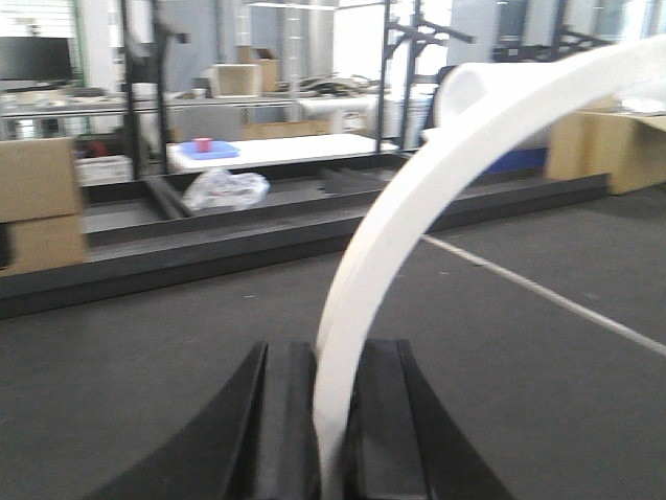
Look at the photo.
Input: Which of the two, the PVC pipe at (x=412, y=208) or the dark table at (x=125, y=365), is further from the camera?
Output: dark table
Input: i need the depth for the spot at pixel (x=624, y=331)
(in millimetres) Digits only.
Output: 862
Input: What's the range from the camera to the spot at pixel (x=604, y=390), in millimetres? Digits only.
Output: 716
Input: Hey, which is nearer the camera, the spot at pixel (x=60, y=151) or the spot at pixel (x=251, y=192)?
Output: spot at pixel (x=60, y=151)
